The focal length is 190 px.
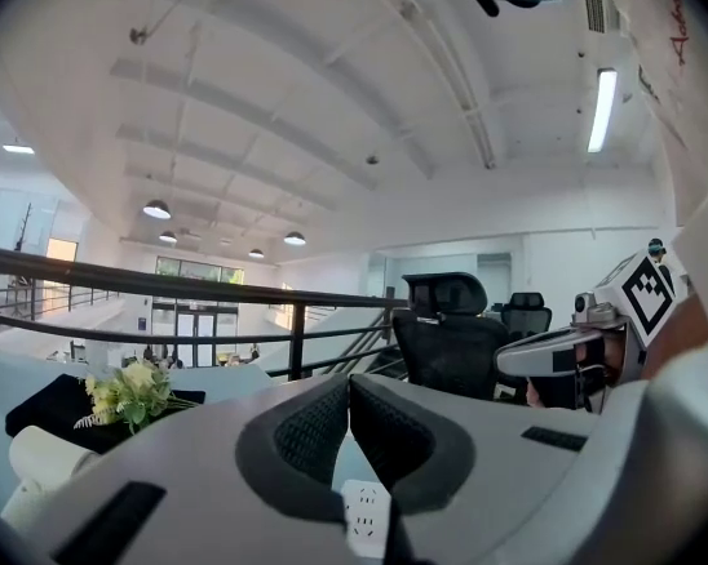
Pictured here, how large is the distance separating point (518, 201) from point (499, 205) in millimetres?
340

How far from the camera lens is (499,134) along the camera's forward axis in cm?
208.7

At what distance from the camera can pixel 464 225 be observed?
3.242m

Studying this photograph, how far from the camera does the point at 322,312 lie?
5404mm

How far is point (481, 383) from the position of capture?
60.3 centimetres

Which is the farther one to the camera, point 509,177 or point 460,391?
point 509,177

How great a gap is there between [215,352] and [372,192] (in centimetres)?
807.7

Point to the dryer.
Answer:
(41, 463)

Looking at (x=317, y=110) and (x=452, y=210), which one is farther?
(x=452, y=210)

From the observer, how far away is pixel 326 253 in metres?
5.739

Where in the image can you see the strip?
(367, 516)

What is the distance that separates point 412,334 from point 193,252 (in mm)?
7073

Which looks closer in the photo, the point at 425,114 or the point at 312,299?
the point at 312,299

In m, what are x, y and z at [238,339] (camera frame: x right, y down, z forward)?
(-0.497, 0.252, 0.748)

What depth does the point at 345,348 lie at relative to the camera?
3.226 meters

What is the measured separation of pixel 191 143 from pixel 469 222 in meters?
5.708

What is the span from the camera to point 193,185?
149.98 inches

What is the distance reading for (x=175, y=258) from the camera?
15.830ft

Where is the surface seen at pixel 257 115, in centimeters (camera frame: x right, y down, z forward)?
(-155.2, -273.5, 235.2)
